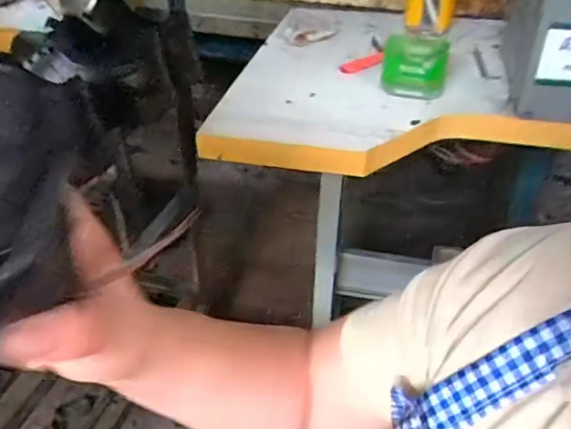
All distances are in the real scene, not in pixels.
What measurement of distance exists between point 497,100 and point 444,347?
597 mm

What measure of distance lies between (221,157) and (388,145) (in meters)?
0.220

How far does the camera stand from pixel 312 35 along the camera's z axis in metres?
0.947

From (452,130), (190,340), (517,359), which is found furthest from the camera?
(452,130)

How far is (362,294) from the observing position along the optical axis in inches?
53.88

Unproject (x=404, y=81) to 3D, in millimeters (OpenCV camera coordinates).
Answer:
(167, -186, 762)

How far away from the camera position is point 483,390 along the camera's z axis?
28.0cm

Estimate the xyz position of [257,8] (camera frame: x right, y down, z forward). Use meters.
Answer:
(-0.073, -0.541, 1.434)

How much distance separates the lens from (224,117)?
2.417 ft

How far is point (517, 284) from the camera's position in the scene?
284mm

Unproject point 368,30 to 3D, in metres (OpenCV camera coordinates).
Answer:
(0.156, -0.347, 1.030)

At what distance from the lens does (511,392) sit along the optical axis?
0.269 metres

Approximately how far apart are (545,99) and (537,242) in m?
0.488

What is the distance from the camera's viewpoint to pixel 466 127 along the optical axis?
0.745 m

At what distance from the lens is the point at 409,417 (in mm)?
319

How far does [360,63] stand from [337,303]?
669 millimetres

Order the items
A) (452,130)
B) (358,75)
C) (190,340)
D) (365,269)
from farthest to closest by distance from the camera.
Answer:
(365,269) > (358,75) > (452,130) > (190,340)

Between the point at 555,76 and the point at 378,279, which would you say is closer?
the point at 555,76

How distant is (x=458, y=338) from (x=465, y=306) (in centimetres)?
1.8

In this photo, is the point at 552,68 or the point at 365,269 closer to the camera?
the point at 552,68

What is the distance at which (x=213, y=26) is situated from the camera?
1206 millimetres

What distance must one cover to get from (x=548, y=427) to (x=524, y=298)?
62 mm
